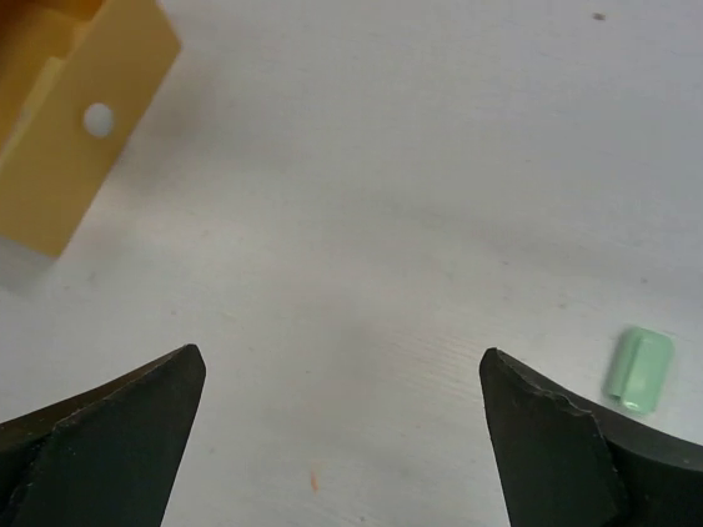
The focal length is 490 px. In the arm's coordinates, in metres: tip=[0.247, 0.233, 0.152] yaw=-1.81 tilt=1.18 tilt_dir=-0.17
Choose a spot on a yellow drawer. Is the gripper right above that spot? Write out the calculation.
Yellow drawer: at (40, 190)
Going straight down, the gripper lands at: (389, 403)
Gap right in the picture: about -0.209 m
Gap up in the picture: about 0.125 m
Picture right, in the arm's axes = (cos(yaw), sin(yaw)) = (cos(-1.81), sin(-1.81)) = (-0.237, -0.972)
Picture up, in the arm's axes = (-sin(yaw), cos(yaw)) = (0.972, -0.237)
Move = gap right * picture right + gap up * picture up = -0.209 * (-0.237, -0.972) + 0.125 * (0.972, -0.237) = (0.171, 0.174) m
New position = tip + move = (0.247, 0.233) + (0.171, 0.174) = (0.418, 0.407) m
Distance to move = sqrt(0.171^2 + 0.174^2) = 0.244 m
Lined up (within 0.02 m)? 0.244 >= 0.02, so no
